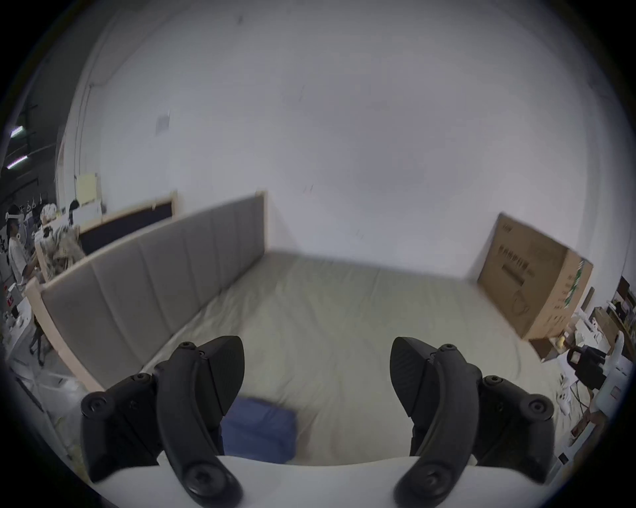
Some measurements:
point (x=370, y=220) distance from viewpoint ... 105.4 centimeters
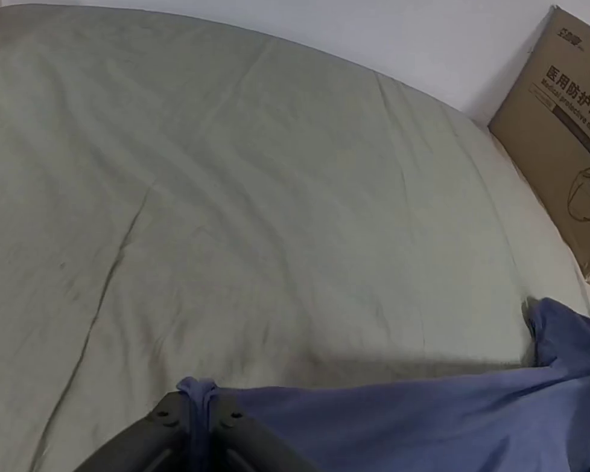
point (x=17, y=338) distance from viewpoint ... 16.1 centimeters
